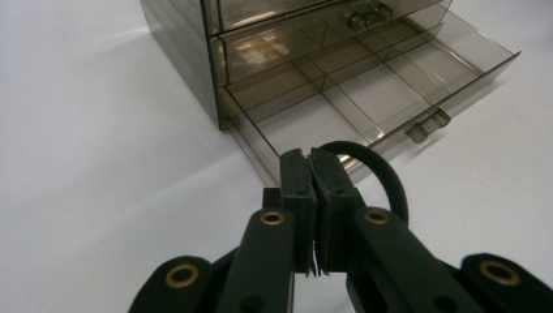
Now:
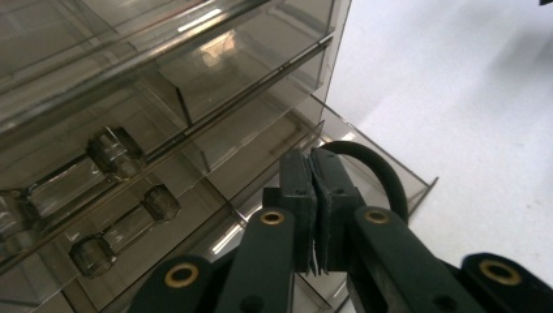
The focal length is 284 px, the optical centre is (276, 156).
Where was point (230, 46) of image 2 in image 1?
out of view
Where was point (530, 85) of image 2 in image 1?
out of view
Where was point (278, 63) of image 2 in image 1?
out of view
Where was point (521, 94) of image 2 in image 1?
out of view
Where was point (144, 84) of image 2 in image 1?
out of view
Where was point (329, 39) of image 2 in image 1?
out of view
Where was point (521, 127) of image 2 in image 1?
out of view
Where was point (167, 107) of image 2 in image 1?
out of view
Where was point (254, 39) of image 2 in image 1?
out of view
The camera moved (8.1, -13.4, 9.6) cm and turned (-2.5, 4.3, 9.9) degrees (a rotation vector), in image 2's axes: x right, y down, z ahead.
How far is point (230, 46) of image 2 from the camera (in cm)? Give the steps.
In image 1: out of view, so can't triangulate
Depth: about 8.6 cm
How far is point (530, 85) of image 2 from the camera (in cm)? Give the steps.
In image 1: out of view, so can't triangulate
Depth: about 21.9 cm
